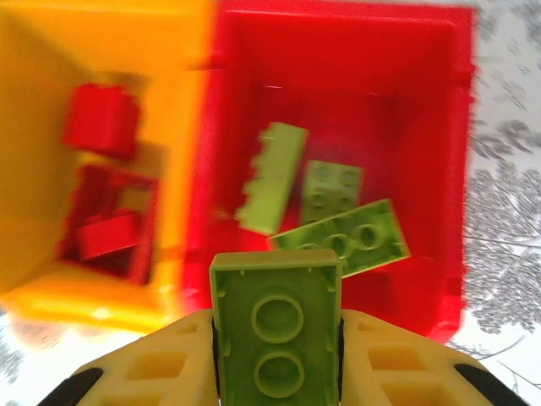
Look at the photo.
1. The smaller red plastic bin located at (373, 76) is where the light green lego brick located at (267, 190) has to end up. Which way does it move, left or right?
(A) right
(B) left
A
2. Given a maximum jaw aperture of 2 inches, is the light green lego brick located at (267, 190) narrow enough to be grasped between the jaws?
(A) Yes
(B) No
A
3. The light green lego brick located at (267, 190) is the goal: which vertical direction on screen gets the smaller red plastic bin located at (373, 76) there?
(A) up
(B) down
B
